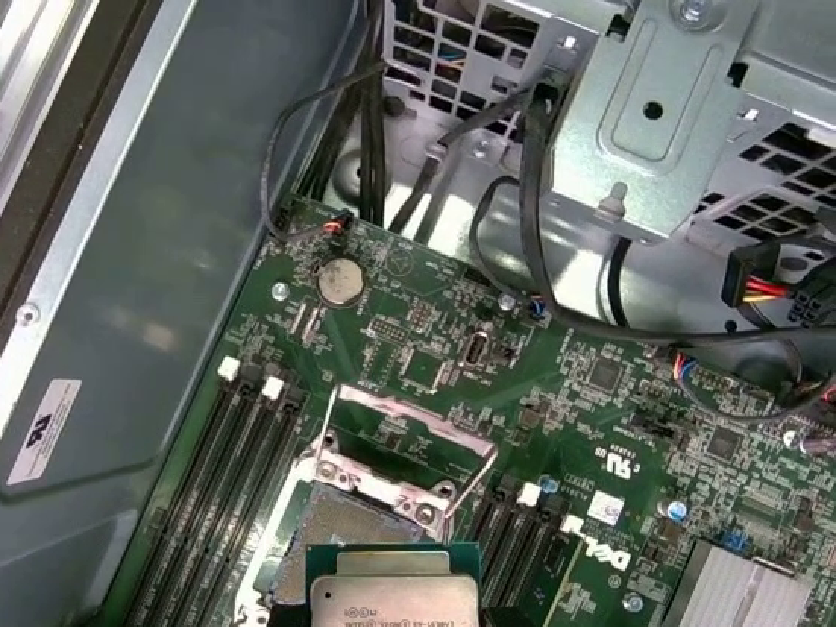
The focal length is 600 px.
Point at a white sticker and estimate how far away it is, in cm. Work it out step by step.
Location: (44, 428)
Edge pixels: (23, 481), (66, 380)
Size in the image = √((66 - 23)² + (481 - 380)²) = 110 px
Physical size ≈ 3.0 cm
Depth = focal length × physical size / size in the image = 600 × 3.0 / 110 = 16.4 cm
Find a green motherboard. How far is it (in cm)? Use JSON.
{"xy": [648, 486], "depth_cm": 25.9}
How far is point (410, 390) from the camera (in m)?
0.27
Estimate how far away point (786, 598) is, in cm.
24.7
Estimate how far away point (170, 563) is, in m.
0.26
